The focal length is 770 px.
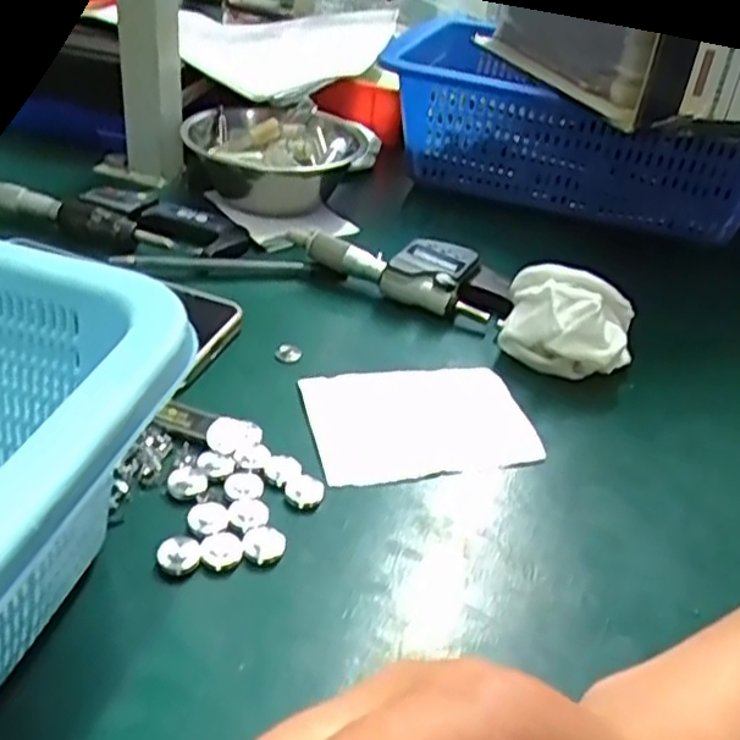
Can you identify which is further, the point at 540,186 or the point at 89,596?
the point at 540,186

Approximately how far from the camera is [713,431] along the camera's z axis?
1.306 feet

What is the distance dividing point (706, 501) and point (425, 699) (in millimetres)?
258

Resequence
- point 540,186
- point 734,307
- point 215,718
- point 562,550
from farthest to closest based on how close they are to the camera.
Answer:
point 540,186 → point 734,307 → point 562,550 → point 215,718

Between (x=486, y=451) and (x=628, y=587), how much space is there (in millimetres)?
88

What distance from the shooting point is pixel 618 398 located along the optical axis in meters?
0.41

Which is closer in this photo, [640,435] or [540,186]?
[640,435]

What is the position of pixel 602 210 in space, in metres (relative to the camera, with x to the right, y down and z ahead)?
(0.175, -0.120, 0.576)

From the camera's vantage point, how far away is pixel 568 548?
314mm

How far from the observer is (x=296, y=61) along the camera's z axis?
749 mm

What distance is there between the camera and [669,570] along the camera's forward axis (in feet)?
1.02

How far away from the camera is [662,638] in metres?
0.28

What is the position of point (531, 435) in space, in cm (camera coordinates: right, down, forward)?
(7.7, 3.1, 36.4)

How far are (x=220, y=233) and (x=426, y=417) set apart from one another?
0.668 ft

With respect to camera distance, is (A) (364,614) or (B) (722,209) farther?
(B) (722,209)

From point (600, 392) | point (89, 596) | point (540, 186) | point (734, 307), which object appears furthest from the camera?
point (540, 186)

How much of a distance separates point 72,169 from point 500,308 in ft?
1.14

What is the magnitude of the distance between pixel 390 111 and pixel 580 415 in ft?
1.20

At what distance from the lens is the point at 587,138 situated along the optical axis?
20.51 inches

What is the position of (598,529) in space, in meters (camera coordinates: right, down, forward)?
(0.098, 0.068, 0.327)

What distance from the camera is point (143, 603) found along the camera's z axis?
0.27 m

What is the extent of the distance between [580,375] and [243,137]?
0.31 metres

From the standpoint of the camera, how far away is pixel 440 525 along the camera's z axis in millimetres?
318
